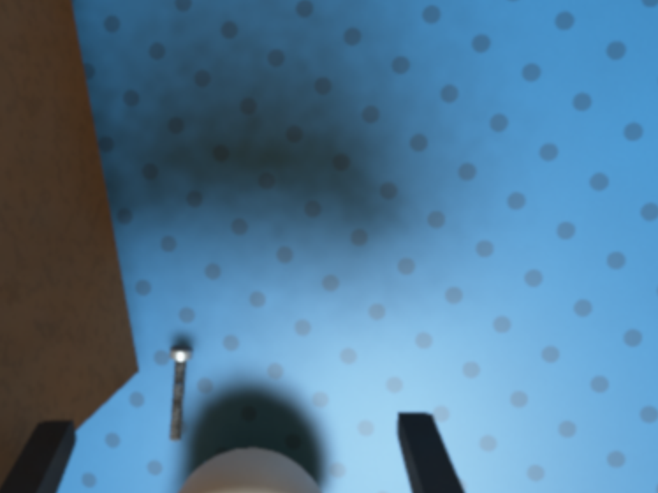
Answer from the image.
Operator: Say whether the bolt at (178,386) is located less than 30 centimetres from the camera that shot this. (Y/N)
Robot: Y
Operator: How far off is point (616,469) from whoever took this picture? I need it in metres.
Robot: 0.194 metres.
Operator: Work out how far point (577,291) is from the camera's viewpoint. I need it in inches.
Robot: Depth: 7.4 inches.
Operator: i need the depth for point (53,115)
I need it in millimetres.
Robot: Estimated at 157 millimetres.
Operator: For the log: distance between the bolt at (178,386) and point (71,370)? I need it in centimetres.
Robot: 4.6 centimetres
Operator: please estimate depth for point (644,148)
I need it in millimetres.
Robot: It's about 182 millimetres away.
